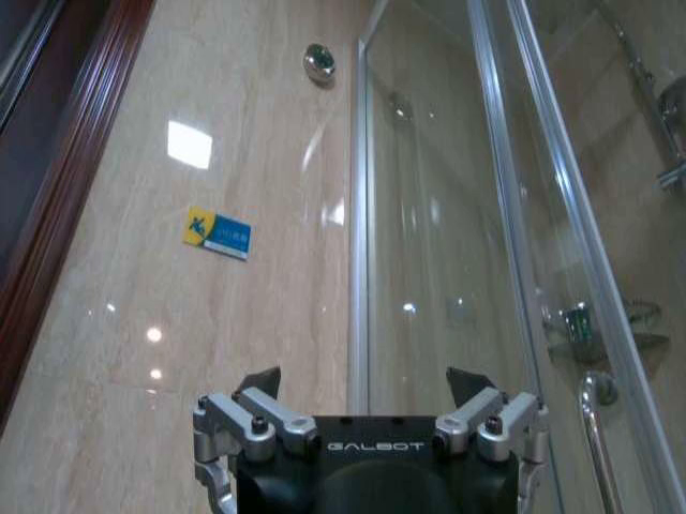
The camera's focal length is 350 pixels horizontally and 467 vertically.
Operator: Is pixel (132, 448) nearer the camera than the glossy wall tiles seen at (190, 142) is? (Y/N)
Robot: Y
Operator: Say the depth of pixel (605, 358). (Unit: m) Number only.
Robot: 0.356
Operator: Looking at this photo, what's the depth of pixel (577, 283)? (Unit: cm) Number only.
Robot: 39.0
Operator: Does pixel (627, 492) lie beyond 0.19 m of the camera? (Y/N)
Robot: Y
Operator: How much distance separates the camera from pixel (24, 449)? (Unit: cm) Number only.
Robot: 46.2
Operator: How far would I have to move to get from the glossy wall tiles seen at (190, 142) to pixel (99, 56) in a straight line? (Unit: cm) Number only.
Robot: 20.5
